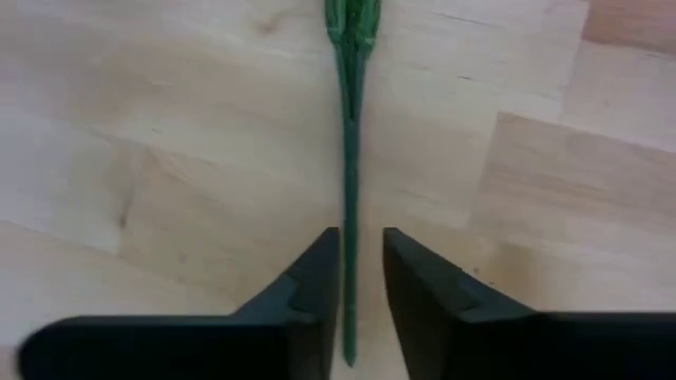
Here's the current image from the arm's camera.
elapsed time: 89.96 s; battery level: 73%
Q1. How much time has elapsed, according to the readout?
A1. The elapsed time is 89.96 s.

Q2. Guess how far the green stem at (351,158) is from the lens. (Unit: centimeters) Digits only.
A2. 12.3

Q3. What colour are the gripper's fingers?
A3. The gripper's fingers are black.

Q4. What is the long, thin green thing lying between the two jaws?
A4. A green stem

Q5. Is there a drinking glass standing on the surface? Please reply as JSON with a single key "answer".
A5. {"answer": "no"}

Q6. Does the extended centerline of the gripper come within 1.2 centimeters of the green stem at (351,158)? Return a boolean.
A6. false

